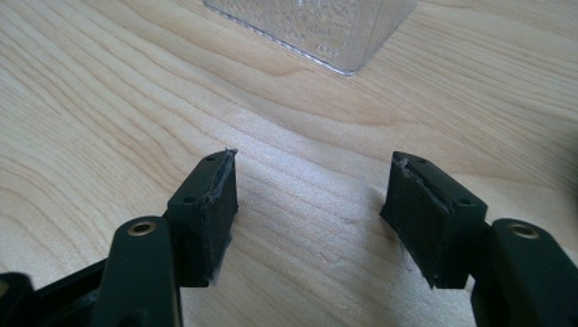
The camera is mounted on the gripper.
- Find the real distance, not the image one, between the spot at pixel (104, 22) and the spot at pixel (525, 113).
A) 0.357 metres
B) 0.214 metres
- B)
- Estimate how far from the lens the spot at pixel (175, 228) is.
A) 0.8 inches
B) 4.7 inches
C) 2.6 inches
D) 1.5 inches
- C)
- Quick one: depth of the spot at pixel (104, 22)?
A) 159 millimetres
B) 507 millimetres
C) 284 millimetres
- A)
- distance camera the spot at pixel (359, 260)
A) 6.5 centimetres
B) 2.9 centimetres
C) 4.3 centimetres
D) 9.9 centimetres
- D)
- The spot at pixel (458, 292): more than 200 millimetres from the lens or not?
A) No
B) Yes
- A)
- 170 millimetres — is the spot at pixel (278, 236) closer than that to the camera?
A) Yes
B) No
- A)
